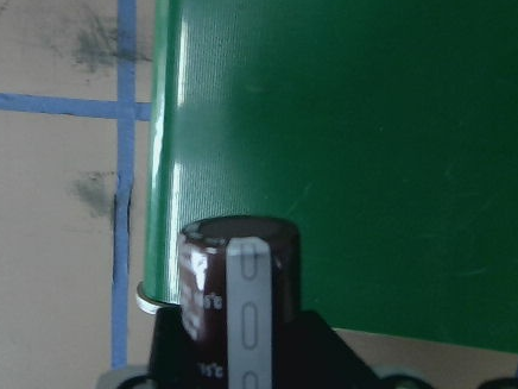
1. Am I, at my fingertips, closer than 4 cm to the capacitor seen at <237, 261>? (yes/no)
No
